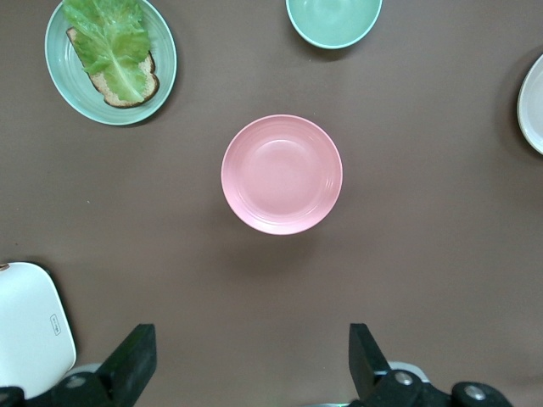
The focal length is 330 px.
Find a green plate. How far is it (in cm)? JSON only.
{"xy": [72, 82], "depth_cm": 51.7}
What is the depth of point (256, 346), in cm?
63.2
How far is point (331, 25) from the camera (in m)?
0.498
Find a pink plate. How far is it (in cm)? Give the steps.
Position in the image: (282, 174)
Opposite edges: (221, 174), (341, 174)
Apparent span = 341 − 221 = 120 px
True span ≈ 19.5 cm
Distance from the camera = focal length × true span ÷ apparent span = 330 × 19.5 ÷ 120 = 53.6 cm
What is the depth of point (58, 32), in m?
0.502
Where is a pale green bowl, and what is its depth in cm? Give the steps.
Position in the image: (331, 25)
Opposite edges: (293, 24), (373, 24)
Apparent span = 373 − 293 = 80 px
True span ≈ 11.6 cm
Distance from the camera = focal length × true span ÷ apparent span = 330 × 11.6 ÷ 80 = 47.9 cm
